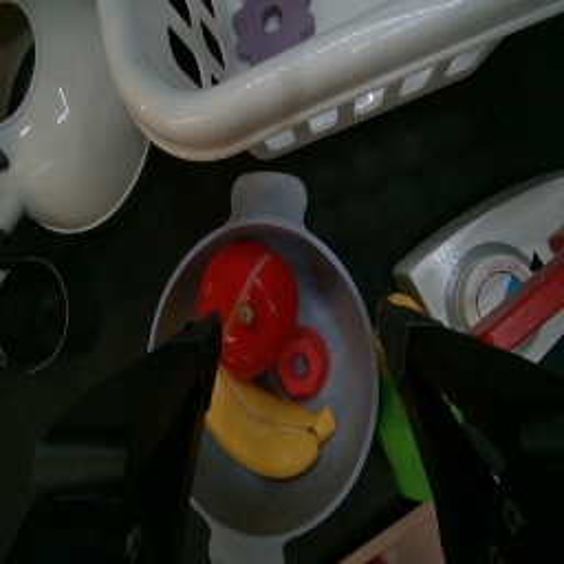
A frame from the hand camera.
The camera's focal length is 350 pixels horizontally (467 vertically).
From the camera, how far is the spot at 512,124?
26.9 centimeters
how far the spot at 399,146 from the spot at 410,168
1.6 centimeters
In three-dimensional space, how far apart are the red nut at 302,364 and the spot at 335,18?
21.3 centimeters
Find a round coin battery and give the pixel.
Round coin battery not found
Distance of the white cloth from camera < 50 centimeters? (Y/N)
Not in the image
